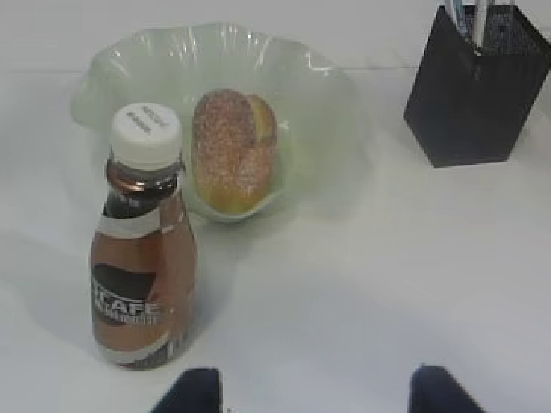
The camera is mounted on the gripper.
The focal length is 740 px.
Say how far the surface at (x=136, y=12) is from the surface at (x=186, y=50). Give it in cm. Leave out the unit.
13.6
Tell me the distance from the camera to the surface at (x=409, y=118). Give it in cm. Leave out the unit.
65.3
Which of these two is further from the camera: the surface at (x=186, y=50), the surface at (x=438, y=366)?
surface at (x=186, y=50)
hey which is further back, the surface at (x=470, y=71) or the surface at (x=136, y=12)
surface at (x=136, y=12)
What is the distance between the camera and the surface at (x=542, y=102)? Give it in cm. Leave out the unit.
71.0
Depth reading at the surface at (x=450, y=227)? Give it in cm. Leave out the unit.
56.6
